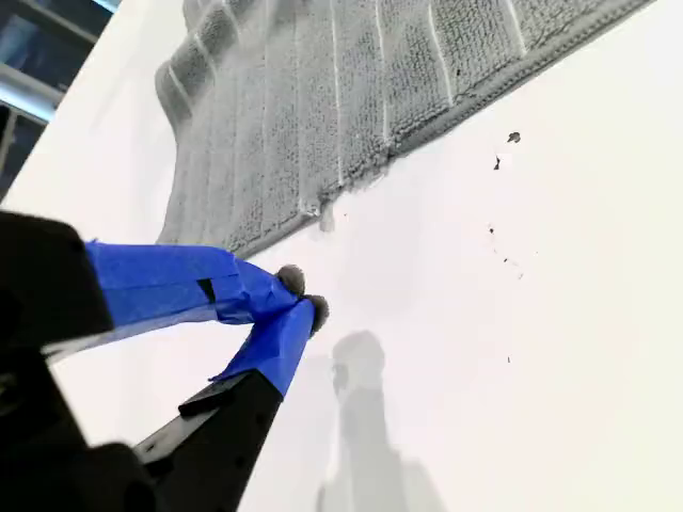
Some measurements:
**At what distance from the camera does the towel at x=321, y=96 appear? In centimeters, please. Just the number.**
22.1

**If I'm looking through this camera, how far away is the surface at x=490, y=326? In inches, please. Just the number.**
5.1

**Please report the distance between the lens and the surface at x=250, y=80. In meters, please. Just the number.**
0.281

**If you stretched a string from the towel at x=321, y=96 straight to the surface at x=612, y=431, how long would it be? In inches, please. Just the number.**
6.9

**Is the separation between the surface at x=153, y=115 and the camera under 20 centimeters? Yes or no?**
No

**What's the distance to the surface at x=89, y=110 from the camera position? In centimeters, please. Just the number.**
61.8

